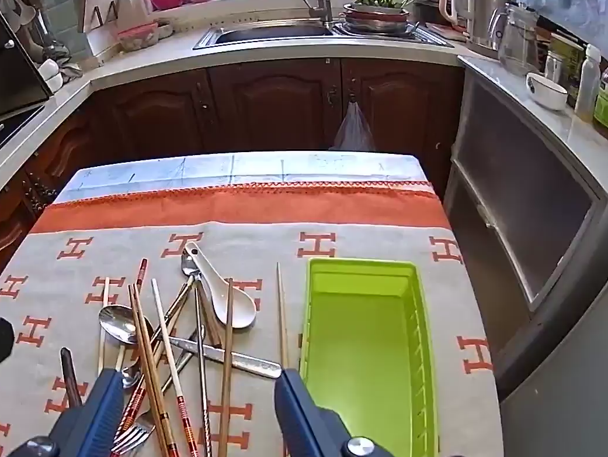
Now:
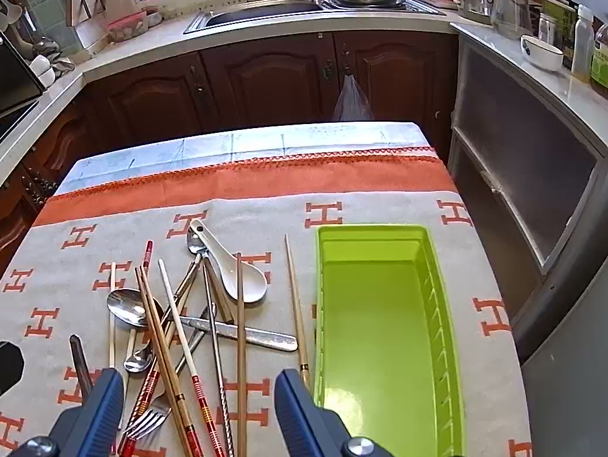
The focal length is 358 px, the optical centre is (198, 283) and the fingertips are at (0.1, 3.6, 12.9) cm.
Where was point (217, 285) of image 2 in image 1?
[207, 308]
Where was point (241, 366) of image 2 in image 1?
[225, 389]
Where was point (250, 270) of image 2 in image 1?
[240, 295]
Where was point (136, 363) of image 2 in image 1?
[124, 379]
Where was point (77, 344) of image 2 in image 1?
[68, 356]
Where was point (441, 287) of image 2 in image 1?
[426, 324]
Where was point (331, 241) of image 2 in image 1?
[322, 273]
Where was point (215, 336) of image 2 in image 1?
[202, 358]
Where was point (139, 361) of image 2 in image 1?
[126, 378]
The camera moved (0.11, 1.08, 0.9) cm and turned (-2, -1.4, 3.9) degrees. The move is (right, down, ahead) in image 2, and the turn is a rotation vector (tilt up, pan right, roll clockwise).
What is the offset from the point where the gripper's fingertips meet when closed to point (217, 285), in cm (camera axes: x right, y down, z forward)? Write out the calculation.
In image 1: (207, 308)
Lens distortion: small
With the camera's turn undone = (207, 308) rotated by (2, 1.4, -3.9) degrees = (217, 295)
Parallax in y = 295 - 285 = 10 px
Pixels from centre = 295 - 283 = 12 px
Depth = (focal length * move down - pixels from centre * move ahead) / parallax = (358 * 1.08 - 12 * 0.9) / 10 = (386.64 - 10.8) / 10 = 375.84 / 10 = 37.6 cm
Right of the camera = (x - centre x) * depth / focal length = (217 - 198) * 37.6 / 358 = 2.0 cm
Down from the camera = (y - centre y) * depth / focal length = (285 - 283) * 37.6 / 358 = 0.2 cm
Offset = (right, down, depth) - fingertips = (2.0, 0.2, 37.6) - (0.1, 3.6, 12.9) = (1.9, -3.4, 24.7) cm
Would closing now pinch that exact spot? no
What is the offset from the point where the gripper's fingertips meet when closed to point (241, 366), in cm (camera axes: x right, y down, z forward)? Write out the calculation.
In image 1: (225, 389)
Lens distortion: small
With the camera's turn undone = (225, 389) rotated by (2, 1.4, -3.9) degrees = (240, 373)
Parallax in y = 373 - 366 = 7 px, too small to triangulate
Estimated depth ~ 31.4 cm
Right of the camera = (x - centre x) * depth / focal length = (241 - 198) * 31.4 / 358 = 3.8 cm
Down from the camera = (y - centre y) * depth / focal length = (366 - 283) * 31.4 / 358 = 7.3 cm
Offset = (right, down, depth) - fingertips = (3.8, 7.3, 31.4) - (0.1, 3.6, 12.9) = (3.7, 3.7, 18.5) cm
Would closing now pinch that exact spot? no
